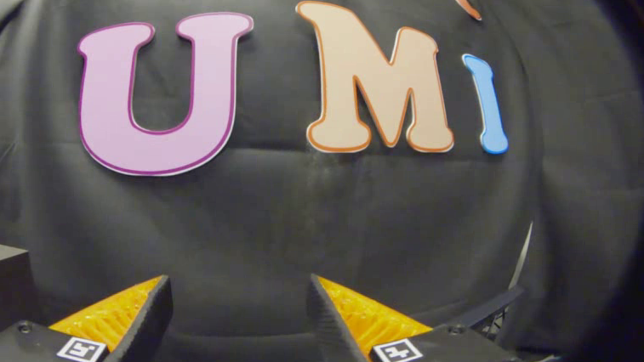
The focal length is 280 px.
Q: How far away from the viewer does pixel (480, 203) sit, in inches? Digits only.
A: 22.0
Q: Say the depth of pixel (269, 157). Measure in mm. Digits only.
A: 394
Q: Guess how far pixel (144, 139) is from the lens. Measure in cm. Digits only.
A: 33.8
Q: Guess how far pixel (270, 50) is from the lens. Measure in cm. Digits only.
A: 39.6
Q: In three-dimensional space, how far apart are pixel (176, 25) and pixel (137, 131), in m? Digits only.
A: 0.218
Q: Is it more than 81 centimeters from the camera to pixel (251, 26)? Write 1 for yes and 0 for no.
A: 0
